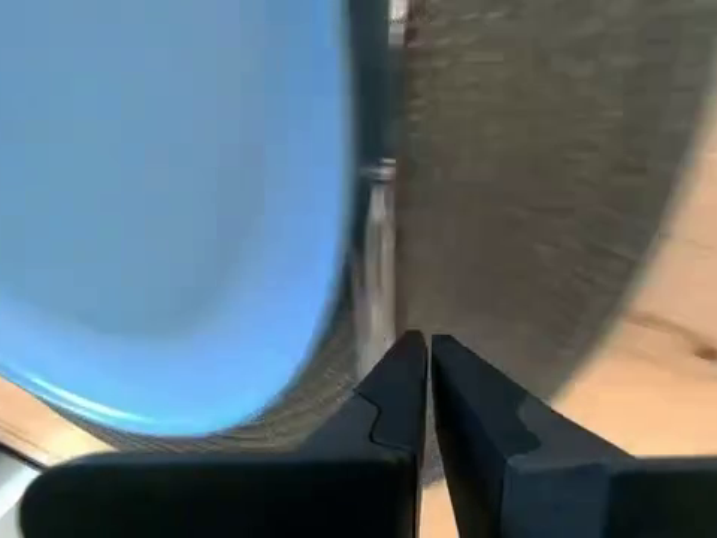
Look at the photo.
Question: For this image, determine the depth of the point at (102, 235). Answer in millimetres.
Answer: ~166 millimetres

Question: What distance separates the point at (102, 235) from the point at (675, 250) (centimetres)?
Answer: ~16.7 centimetres

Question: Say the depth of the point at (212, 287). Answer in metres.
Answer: ~0.157 metres

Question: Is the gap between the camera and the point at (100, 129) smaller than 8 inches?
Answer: yes

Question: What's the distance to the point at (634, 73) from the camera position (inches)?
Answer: ~3.3 inches

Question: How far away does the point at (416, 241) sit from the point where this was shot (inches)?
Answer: ~4.7 inches

